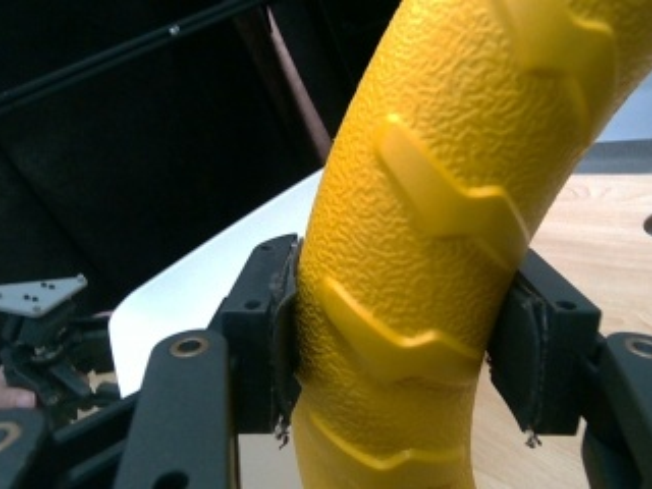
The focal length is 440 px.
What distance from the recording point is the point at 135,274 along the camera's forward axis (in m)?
1.352

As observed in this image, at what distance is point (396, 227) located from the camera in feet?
0.219

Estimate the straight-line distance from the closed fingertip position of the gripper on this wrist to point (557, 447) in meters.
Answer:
0.232

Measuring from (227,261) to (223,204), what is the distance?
1113 millimetres

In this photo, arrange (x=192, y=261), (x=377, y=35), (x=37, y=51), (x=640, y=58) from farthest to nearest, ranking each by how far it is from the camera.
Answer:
(x=377, y=35)
(x=37, y=51)
(x=192, y=261)
(x=640, y=58)

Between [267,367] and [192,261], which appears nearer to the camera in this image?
[267,367]

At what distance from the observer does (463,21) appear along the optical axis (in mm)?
58

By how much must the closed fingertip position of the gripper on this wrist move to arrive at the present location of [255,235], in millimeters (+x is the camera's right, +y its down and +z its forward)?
(-78, -15, 291)

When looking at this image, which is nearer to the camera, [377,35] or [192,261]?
[192,261]

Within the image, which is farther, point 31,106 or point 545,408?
point 31,106

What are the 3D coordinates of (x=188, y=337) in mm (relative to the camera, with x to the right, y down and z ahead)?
(-22, 15, 72)

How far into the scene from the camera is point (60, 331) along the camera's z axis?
0.405 m

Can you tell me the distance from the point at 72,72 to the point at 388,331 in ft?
4.175

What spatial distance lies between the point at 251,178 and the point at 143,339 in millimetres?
1222

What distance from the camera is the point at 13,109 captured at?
1.045 m

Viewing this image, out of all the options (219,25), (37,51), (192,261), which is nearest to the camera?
(192,261)

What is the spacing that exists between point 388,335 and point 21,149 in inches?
53.31

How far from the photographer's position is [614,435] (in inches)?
2.51

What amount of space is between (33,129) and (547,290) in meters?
1.368

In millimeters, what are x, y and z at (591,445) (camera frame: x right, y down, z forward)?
(42, 32, 68)

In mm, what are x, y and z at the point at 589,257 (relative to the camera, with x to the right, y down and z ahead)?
(238, 12, 385)

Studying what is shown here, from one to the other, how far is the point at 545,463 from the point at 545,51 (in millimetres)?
280

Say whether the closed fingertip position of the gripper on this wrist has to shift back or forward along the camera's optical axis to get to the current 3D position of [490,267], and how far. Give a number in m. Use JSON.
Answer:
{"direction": "back", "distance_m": 0.042}

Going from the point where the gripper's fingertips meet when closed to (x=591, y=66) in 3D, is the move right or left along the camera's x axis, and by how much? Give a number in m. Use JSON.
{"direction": "right", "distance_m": 0.020}

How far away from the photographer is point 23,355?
38.6 cm

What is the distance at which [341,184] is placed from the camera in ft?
0.234

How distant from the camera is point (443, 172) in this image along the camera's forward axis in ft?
0.204
